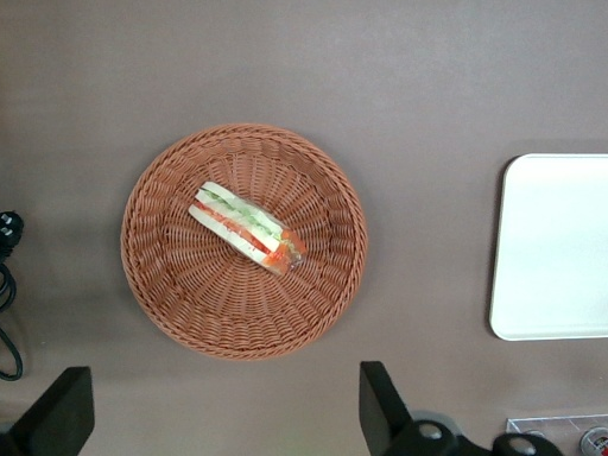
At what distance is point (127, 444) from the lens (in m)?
0.658

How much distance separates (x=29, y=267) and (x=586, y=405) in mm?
825

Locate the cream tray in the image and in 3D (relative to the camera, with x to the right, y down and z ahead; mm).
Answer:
(583,245), at (390, 24, 654)

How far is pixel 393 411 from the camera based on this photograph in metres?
0.118

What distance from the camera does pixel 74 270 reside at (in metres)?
0.592

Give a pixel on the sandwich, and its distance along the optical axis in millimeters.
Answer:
(248, 227), 498 millimeters

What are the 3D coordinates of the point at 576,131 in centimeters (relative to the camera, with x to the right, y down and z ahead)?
(36.2, -12.9, 61.8)

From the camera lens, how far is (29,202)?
1.858 feet

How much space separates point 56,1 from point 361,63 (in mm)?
370

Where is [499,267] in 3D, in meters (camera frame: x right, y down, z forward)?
(0.270, 0.055, 0.647)

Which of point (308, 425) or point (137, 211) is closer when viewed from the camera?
point (137, 211)

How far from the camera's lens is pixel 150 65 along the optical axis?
545 mm

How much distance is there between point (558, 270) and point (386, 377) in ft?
2.028

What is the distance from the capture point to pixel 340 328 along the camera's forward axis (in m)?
0.649

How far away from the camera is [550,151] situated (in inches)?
24.44

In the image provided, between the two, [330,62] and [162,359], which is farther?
[162,359]

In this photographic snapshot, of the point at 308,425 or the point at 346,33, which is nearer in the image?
the point at 346,33

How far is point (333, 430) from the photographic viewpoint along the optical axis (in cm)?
68.6

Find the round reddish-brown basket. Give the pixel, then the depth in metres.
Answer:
(179, 279), 0.595 metres

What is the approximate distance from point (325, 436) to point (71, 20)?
2.136 feet
